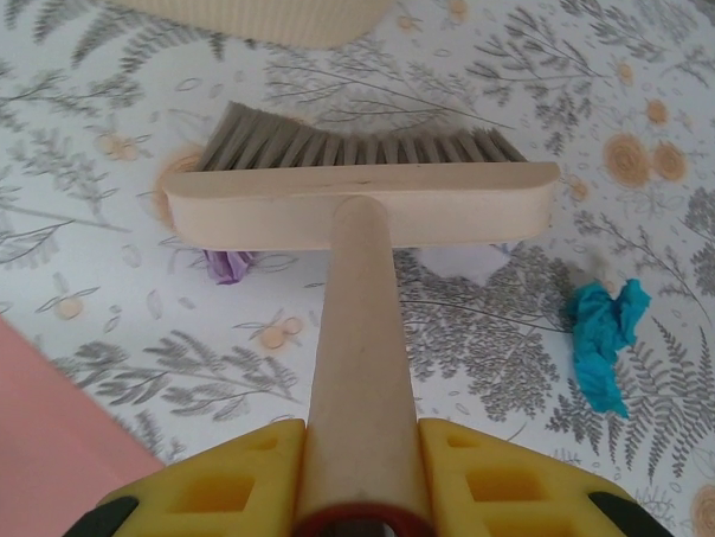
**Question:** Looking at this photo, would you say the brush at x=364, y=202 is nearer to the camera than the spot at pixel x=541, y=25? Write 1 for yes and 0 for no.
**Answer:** 1

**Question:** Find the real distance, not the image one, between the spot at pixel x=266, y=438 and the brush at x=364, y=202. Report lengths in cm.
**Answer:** Around 10.0 cm

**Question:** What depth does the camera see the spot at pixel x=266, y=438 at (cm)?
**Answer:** Around 8.4 cm

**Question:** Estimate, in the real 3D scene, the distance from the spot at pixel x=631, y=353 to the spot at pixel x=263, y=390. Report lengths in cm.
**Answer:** Around 23.2 cm

